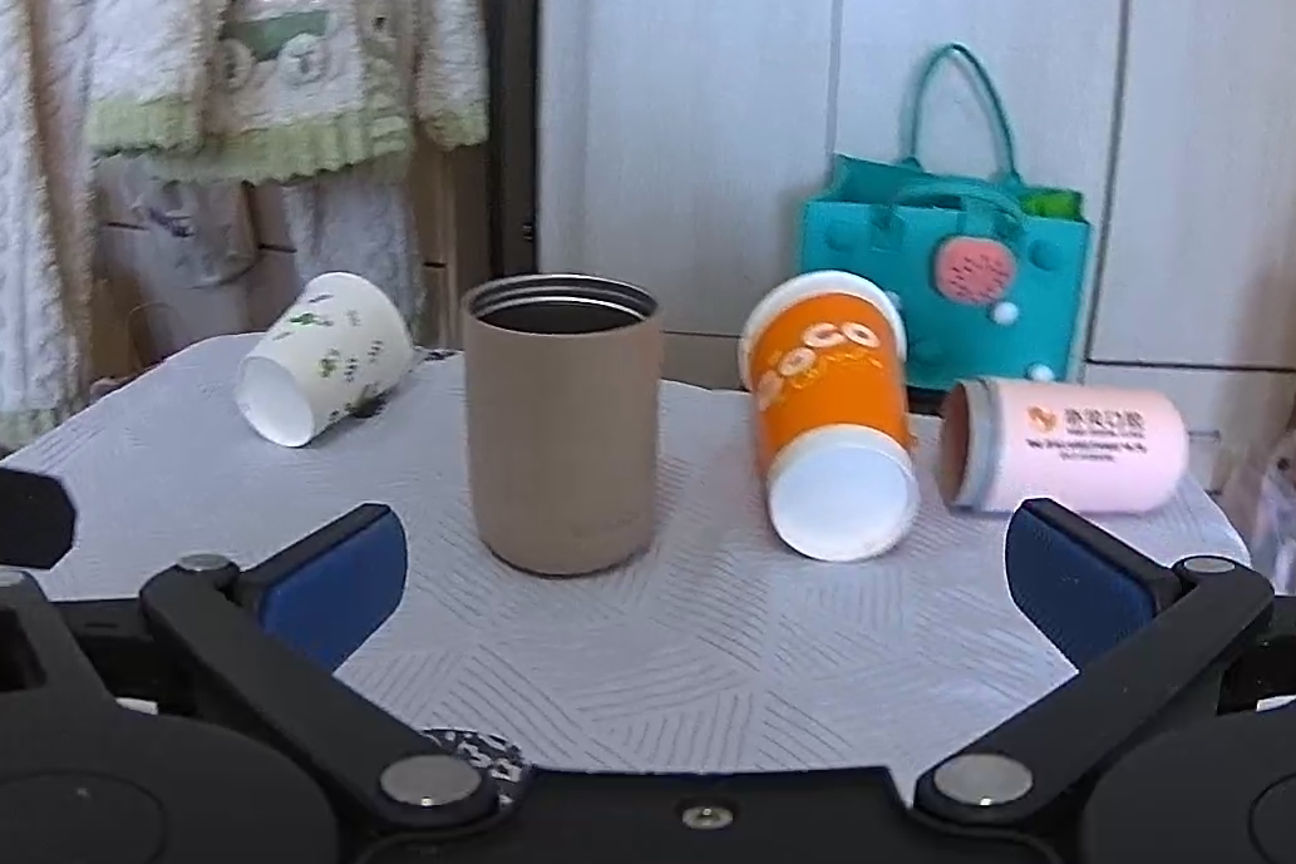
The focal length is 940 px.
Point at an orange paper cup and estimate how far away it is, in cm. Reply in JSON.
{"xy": [834, 418], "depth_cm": 37.5}
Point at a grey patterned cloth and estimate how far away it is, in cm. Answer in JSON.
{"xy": [694, 656], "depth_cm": 31.2}
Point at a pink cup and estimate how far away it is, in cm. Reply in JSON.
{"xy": [1070, 445], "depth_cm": 39.3}
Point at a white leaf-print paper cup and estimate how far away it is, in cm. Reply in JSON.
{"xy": [326, 358], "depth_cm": 43.8}
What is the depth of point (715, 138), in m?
1.11
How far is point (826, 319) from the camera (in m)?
0.44
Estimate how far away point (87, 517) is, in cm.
34.6
